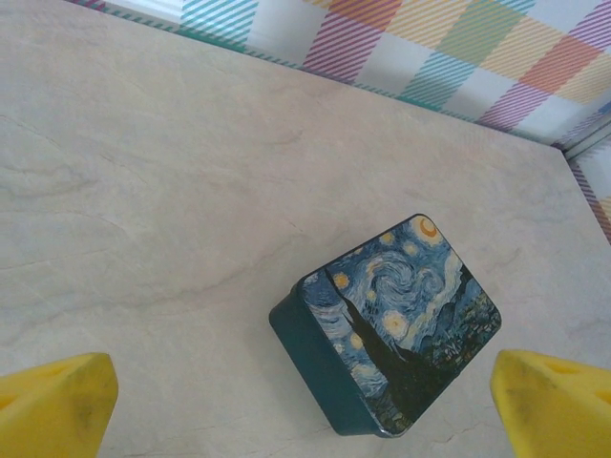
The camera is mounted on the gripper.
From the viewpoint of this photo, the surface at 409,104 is 59.7 centimetres away.
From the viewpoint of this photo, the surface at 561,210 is 62.6 centimetres away.
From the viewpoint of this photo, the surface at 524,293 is 48.8 centimetres away.
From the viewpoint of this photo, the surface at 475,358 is 40.5 centimetres away.
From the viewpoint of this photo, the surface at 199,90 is 43.5 centimetres away.
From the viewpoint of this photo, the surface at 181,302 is 31.3 centimetres away.
